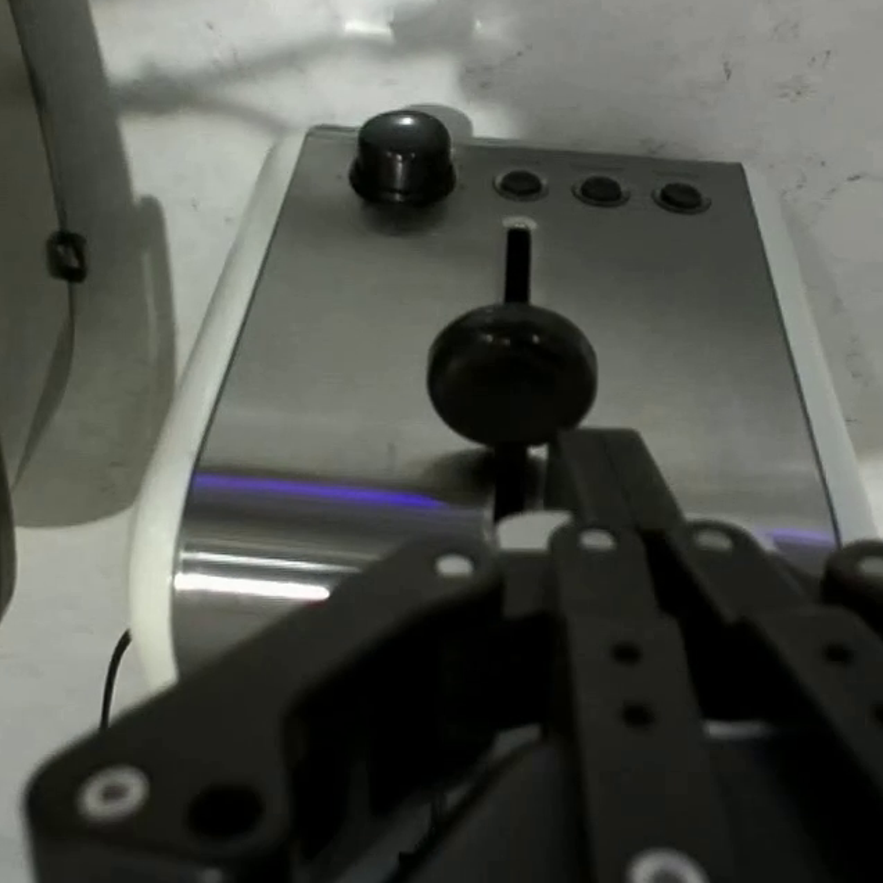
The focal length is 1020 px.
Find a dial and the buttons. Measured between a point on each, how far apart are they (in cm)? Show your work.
Dial: pixel (404, 155), depth: about 27.0 cm
Buttons: pixel (600, 190), depth: about 28.3 cm
Difference in the image plane: about 5.5 cm
Depth difference = 28.3 - 27.0 = 1.3 cm
Distance = sqrt(difference in the image plane^2 + depth difference^2) = sqrt(5.5^2 + 1.3^2) = 5.7 cm
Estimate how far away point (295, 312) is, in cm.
24.4
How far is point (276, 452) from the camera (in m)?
0.214
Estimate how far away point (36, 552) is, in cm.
51.8
